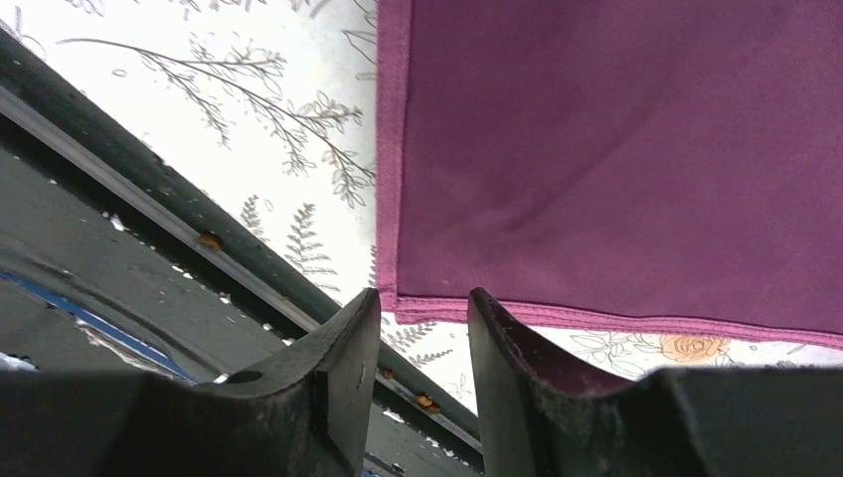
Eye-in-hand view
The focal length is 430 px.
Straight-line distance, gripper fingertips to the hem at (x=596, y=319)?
approx 8.3 centimetres

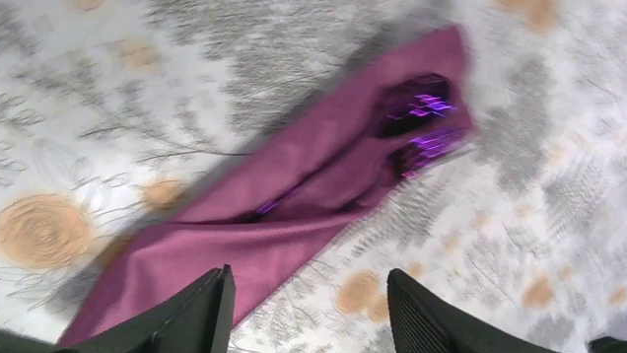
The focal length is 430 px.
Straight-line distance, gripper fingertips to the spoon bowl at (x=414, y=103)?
approx 13.2 centimetres

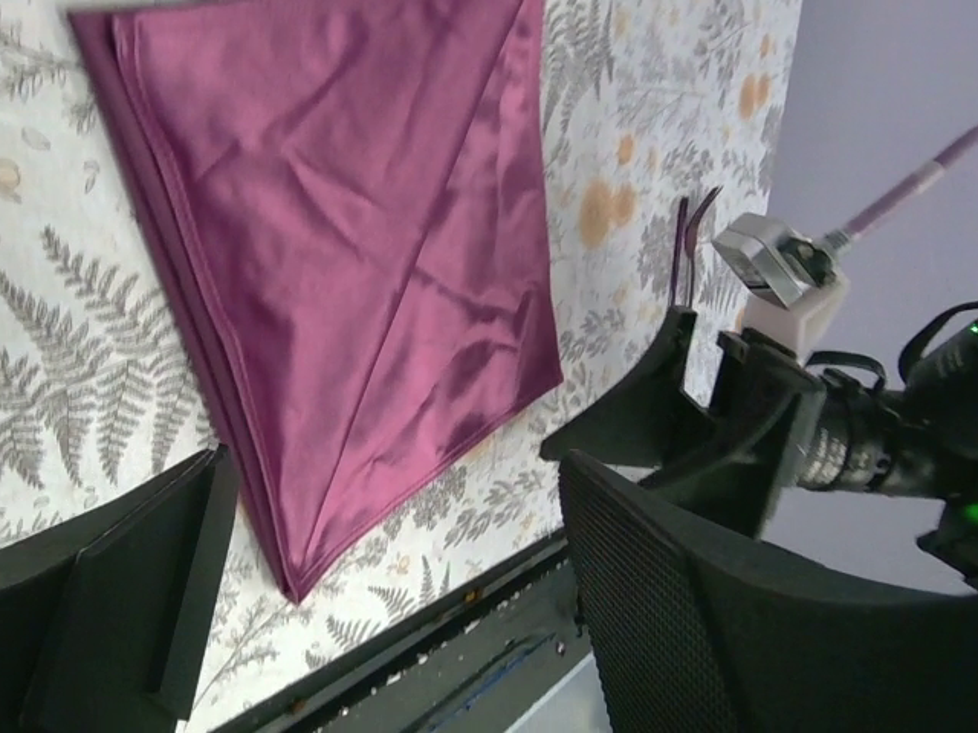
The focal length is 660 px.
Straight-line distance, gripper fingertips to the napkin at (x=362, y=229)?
approx 17.1 centimetres

